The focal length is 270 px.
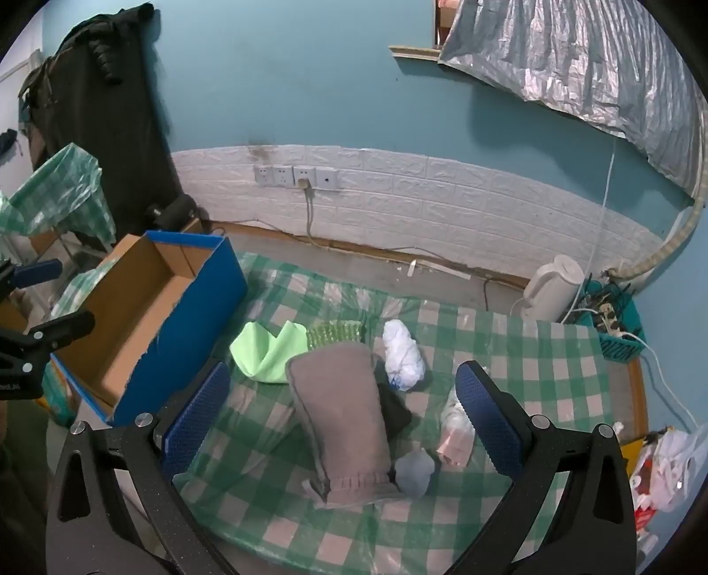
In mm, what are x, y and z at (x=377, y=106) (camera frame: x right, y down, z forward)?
(97, -501, 639)

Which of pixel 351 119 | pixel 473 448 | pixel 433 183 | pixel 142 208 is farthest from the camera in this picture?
pixel 142 208

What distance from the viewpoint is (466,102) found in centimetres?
54.0

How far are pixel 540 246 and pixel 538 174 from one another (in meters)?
0.263

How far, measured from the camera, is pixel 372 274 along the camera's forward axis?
0.977 m

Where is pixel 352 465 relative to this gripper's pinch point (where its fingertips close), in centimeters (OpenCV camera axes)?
(0.9, 12.8, 8.4)

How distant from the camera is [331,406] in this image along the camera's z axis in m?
0.274

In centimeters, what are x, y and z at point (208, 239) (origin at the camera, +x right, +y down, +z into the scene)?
(-20.8, -7.3, 38.5)

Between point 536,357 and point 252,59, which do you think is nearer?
point 536,357

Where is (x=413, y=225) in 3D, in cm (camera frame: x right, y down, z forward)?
(24.0, -20.7, 89.2)

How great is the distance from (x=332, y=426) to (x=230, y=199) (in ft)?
3.578

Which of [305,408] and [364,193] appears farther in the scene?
[364,193]

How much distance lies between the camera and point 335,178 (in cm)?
86.0

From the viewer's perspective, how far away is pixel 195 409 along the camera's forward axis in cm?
7.3

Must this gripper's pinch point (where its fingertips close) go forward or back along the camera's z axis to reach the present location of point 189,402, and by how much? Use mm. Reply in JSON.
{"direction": "back", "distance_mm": 58}

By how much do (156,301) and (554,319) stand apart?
108.8 cm

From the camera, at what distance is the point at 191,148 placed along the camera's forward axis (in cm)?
92.9

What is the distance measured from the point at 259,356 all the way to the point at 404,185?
68.5 cm

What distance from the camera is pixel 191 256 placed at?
433mm

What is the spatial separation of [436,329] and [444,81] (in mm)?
620

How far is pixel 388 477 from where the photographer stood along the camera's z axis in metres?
0.212

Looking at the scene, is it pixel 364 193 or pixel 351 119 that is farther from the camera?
pixel 364 193

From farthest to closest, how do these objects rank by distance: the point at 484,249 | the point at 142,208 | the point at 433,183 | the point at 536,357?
1. the point at 142,208
2. the point at 484,249
3. the point at 433,183
4. the point at 536,357

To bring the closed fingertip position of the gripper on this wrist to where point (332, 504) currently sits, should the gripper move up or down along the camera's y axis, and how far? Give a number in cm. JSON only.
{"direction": "down", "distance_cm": 15.9}

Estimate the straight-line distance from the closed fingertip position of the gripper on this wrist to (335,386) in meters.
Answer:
0.177

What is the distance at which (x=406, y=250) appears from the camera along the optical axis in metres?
0.980

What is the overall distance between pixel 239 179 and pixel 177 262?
0.658m
